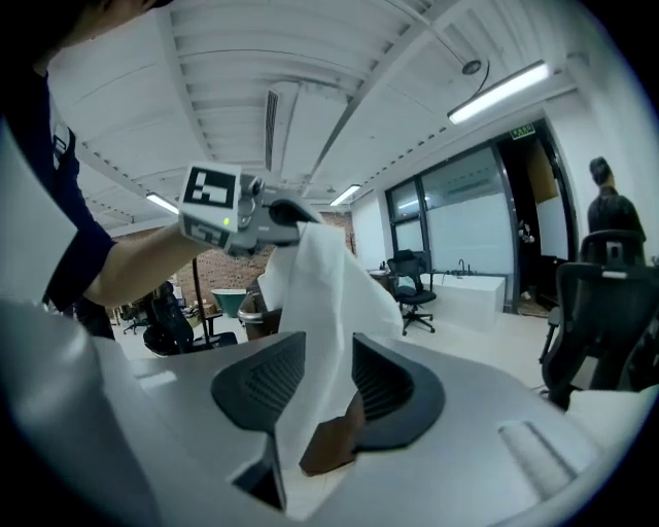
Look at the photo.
Am I right that pixel column 356, row 248 is closer to the camera than pixel column 237, row 299, or not? Write 1 for yes and 0 for no. Answer: 0
distance camera pixel column 257, row 336
Answer in m. Answer: 0.33
Estimate depth: pixel column 387, row 143. Answer in m. Answer: 2.17
